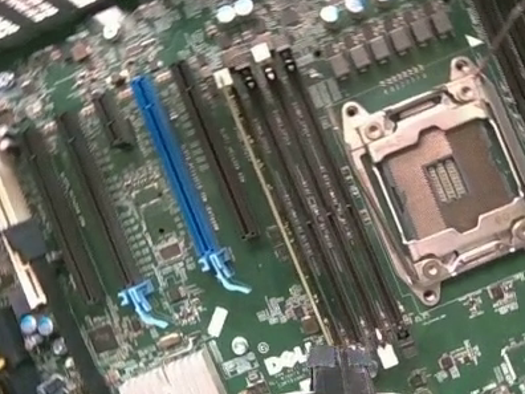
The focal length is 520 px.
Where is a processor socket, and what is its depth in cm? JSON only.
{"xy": [442, 166], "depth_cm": 24.7}
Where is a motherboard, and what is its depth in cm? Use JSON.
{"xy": [358, 139], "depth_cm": 24.9}
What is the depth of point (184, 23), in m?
0.26
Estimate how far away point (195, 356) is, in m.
0.25
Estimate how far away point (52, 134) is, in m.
0.26
